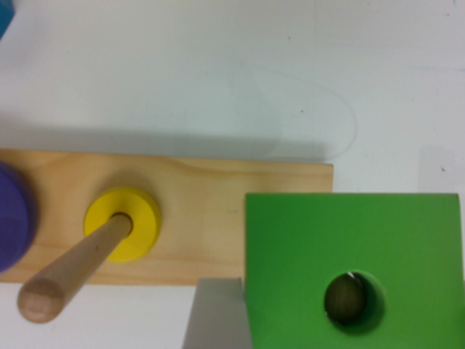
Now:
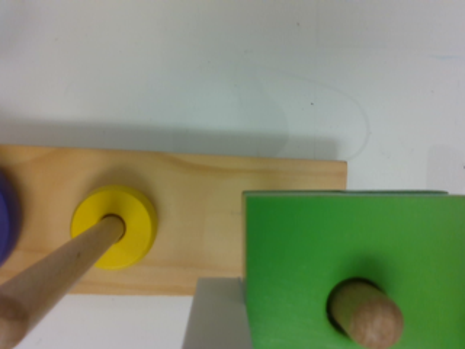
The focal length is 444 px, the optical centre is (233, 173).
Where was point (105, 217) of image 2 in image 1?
[114, 215]
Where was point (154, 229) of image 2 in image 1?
[159, 225]
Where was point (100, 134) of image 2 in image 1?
[109, 139]
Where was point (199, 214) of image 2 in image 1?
[199, 212]
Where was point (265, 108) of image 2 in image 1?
[259, 115]
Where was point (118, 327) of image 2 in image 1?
[125, 315]
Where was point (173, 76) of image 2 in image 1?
[175, 86]
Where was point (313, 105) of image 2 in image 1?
[303, 112]
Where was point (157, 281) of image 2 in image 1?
[161, 273]
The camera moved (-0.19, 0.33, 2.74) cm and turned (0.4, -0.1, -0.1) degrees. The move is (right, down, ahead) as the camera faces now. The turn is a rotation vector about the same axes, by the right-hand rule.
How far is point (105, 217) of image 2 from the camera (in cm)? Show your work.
Match in image 1: (114, 215)
Lens distortion: small
With the camera's turn undone = (114, 215) rotated by (-0.4, 0.1, 0.1) degrees = (115, 218)
Shift in x = 115 - 105 = 10 px
Pixels from centre = 115 - 233 = -118 px
Depth = (focal length · move right - pixels from centre · move ahead) / shift = (444 · (-0.19) - (-118) · 2.74) / 10 = (-84.36 - (-323.32)) / 10 = 238.96 / 10 = 23.9 cm
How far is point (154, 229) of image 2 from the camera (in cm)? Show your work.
Match in image 1: (159, 225)
Lens distortion: small
With the camera's turn undone = (159, 225) rotated by (-0.4, 0.1, 0.1) degrees = (160, 228)
Shift in x = 160 - 154 = 6 px, too small to triangulate
Depth ≈ 25.5 cm
